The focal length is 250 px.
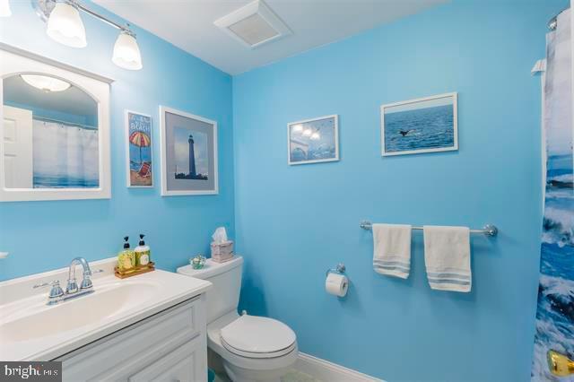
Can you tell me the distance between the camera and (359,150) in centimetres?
161

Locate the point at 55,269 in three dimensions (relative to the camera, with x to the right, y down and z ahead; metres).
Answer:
(-1.05, 0.36, 1.12)

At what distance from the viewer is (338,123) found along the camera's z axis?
1671 millimetres

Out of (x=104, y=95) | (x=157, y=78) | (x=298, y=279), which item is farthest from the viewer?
(x=298, y=279)

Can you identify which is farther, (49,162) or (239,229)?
(239,229)

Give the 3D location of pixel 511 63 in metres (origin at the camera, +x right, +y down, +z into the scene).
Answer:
(1.11, -0.63, 1.22)

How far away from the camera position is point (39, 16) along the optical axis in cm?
106

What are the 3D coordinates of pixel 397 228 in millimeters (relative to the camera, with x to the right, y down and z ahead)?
(646, 217, 1438)

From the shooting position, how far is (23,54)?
1040 mm

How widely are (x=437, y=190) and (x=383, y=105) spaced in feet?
1.96

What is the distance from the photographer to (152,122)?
60.0 inches

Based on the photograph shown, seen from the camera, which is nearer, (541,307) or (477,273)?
(541,307)

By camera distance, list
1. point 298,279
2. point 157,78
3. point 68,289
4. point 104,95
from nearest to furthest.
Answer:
point 68,289
point 104,95
point 157,78
point 298,279

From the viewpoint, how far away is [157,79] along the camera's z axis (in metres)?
1.56

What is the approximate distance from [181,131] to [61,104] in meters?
0.63

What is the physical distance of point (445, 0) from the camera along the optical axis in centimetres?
133

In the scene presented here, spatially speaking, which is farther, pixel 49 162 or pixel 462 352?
pixel 462 352

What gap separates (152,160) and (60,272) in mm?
711

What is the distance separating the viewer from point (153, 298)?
1.04 meters

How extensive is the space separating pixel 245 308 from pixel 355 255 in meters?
1.07

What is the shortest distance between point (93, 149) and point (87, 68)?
41 cm

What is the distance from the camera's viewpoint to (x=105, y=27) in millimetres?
1313

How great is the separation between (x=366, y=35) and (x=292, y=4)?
532 mm
